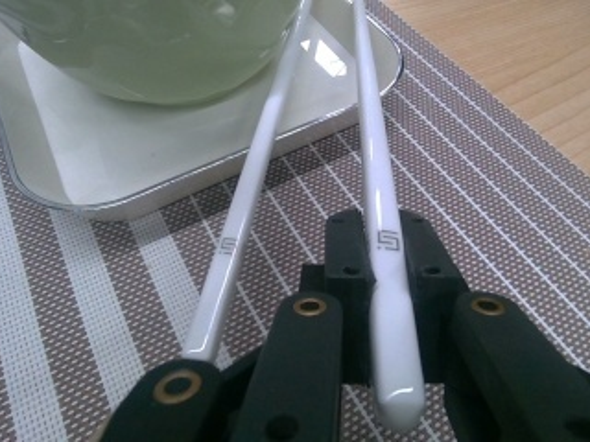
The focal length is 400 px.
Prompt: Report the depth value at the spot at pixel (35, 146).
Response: 6.2 inches.

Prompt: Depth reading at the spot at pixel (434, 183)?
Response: 6.0 inches.

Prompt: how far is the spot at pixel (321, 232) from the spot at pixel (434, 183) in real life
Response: 2.0 inches.

